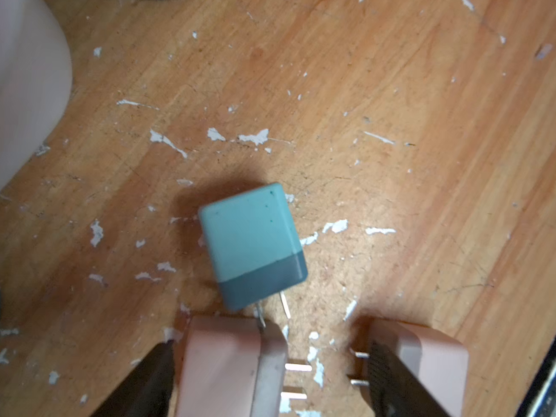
Q1. From the tips of the fingers, how far forward along the approach axis is the teal plug? Write numbers in words.
A1. four centimetres

